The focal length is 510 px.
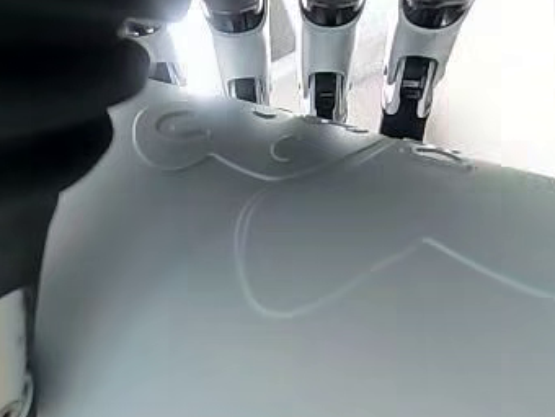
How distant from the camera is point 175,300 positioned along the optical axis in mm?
98

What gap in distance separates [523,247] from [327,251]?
40mm

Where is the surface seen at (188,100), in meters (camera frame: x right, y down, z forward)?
(-0.021, -0.026, 0.122)

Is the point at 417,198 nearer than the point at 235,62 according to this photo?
Yes

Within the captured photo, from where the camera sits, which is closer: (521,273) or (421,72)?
(521,273)

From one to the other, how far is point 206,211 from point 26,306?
3.6 centimetres

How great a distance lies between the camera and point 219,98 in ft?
0.41

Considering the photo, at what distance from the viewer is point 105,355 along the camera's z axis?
0.10 metres

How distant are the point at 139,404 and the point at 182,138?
5.5 centimetres

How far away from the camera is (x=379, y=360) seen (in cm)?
9.7

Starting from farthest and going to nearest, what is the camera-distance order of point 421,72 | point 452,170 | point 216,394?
point 421,72, point 452,170, point 216,394

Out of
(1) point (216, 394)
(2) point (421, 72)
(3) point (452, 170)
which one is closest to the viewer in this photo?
(1) point (216, 394)

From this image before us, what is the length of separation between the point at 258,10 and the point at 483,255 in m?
0.10

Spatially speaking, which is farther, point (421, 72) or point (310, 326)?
point (421, 72)

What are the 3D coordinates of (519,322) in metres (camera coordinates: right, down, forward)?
(0.046, 0.022, 0.098)

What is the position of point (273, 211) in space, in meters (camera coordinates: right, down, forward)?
(-0.001, 0.001, 0.104)

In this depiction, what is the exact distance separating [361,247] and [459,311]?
22 mm

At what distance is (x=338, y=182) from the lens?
0.361ft

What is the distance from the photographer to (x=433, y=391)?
0.10m

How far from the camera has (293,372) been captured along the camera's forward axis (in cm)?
9.5

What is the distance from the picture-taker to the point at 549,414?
0.304 ft

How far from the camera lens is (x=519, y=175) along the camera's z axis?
12.2 cm
